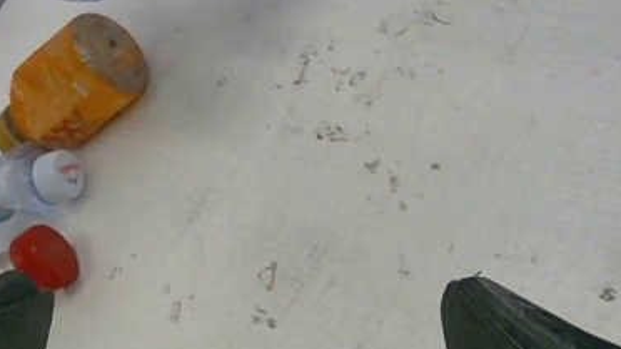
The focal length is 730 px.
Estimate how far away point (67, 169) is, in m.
0.462
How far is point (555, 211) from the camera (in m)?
0.280
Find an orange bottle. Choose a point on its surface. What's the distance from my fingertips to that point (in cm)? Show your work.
Where the fingertips would meet: pixel (243, 288), depth ≈ 14.9 cm
Orange bottle: pixel (84, 75), depth ≈ 45.0 cm
Ahead = object depth - fingertip depth = 45.0 - 14.9 = 30.1 cm
Right of the fingertips ≈ -10.5 cm
Down from the fingertips ≈ -9.5 cm
Distance = sqrt(ahead^2 + right^2 + down^2) = sqrt(30.1^2 + (-10.5)^2 + (-9.5)^2) = 33.3 cm
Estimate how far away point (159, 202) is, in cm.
42.8
